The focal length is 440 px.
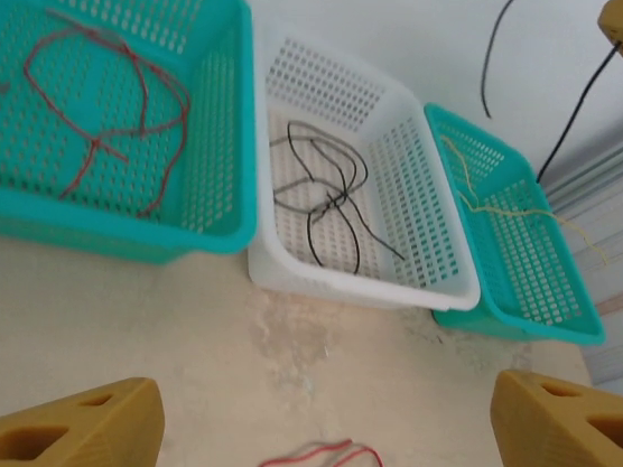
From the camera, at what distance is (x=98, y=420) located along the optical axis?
7.3cm

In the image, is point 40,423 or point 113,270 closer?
point 40,423

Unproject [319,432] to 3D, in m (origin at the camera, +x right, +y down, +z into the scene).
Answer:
(0.008, 0.183, 0.399)

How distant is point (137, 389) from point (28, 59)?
0.450m

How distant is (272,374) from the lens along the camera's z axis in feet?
1.319

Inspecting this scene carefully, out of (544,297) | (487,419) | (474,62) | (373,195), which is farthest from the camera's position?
(474,62)

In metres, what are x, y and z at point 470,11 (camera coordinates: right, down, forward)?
(0.236, -0.330, 0.639)

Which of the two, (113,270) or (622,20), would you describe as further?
(113,270)

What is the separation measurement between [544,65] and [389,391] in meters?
0.606

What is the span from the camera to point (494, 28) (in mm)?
664

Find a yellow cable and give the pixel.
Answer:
(507, 213)

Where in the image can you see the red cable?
(312, 463)

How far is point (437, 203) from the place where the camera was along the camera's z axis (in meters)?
0.536

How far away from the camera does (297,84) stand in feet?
1.913

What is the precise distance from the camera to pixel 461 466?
0.471 m

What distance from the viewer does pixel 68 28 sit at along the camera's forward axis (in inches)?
18.30

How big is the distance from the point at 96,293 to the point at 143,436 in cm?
29.8

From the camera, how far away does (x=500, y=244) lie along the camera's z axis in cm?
73.9

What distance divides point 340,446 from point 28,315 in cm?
28.1
